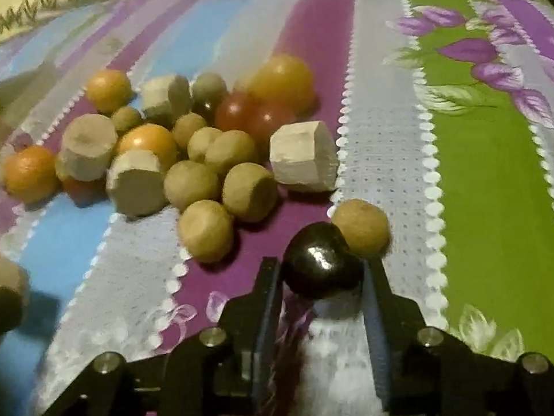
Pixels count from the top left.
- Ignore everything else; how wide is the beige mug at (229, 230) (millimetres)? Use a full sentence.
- I don't see the beige mug anywhere in the frame.
